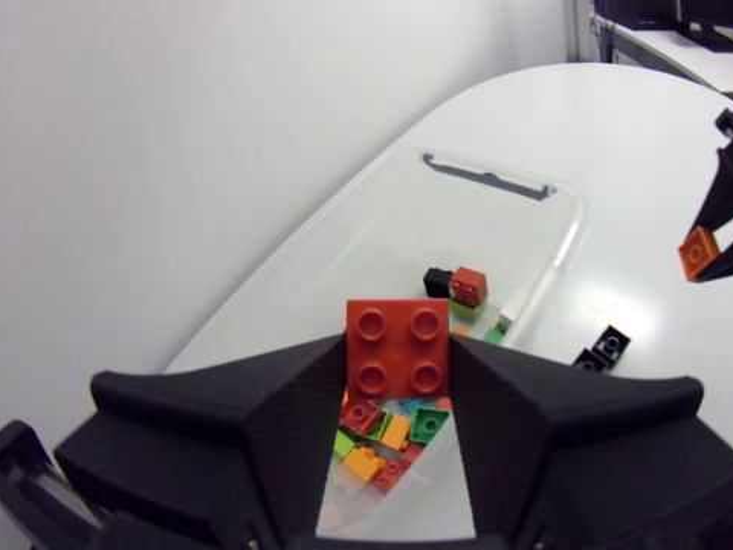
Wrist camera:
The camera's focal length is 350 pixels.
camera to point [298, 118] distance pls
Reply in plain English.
From the lens, point [298, 118] is about 19.8 inches away.
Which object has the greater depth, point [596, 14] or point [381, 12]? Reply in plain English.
Looking at point [596, 14] and point [381, 12], the one further back is point [596, 14].
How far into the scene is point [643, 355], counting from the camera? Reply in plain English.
Point [643, 355] appears at a camera distance of 10.5 inches.
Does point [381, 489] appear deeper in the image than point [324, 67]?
no
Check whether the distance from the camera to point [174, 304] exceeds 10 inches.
yes
